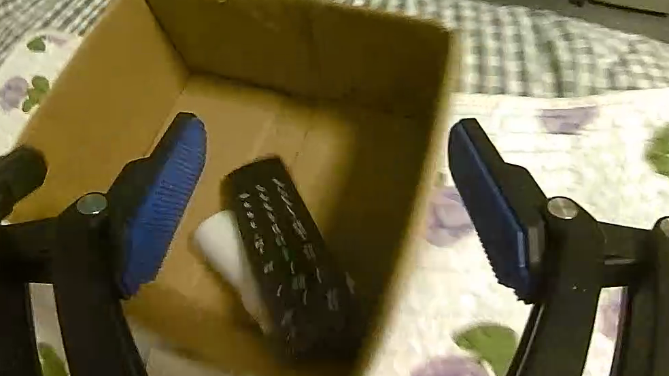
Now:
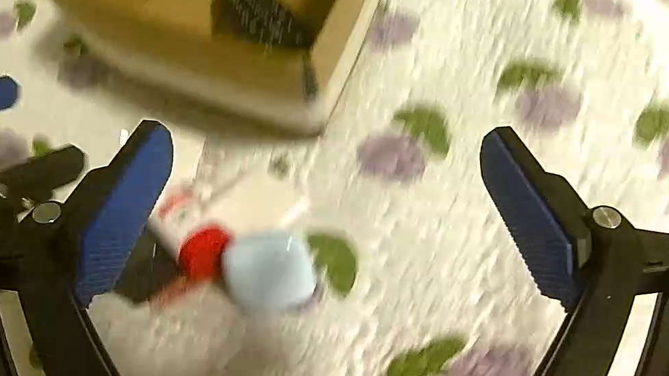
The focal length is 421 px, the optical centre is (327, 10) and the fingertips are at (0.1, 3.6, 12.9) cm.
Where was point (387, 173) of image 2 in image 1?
out of view
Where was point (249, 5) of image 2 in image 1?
[265, 214]
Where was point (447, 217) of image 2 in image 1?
out of view
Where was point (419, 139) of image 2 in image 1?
[487, 360]
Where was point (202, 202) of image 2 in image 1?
out of view
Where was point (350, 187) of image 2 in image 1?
out of view
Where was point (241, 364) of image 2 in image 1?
out of view
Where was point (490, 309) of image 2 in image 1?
out of view
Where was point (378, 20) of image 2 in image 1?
[433, 200]
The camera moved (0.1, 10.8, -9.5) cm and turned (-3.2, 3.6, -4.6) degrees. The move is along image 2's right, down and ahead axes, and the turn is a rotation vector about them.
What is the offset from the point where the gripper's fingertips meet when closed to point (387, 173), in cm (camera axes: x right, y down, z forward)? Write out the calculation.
In image 1: out of view, so can't triangulate
Estimated depth ≈ 26.0 cm
Right of the camera ≈ 4.0 cm
Down from the camera ≈ 10.7 cm
Offset = (right, down, depth) − fingertips = (4.0, 10.7, 26.0) − (0.1, 3.6, 12.9) = (3.9, 7.1, 13.1) cm
Would the fingertips close on that exact spot? no
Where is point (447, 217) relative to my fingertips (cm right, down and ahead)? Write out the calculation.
In image 1: out of view, so can't triangulate
Estimated depth ≈ 23.0 cm
Right of the camera ≈ 7.4 cm
Down from the camera ≈ 12.8 cm
Offset = (right, down, depth) − fingertips = (7.4, 12.8, 23.0) − (0.1, 3.6, 12.9) = (7.3, 9.2, 10.1) cm
Would the fingertips close on that exact spot? no
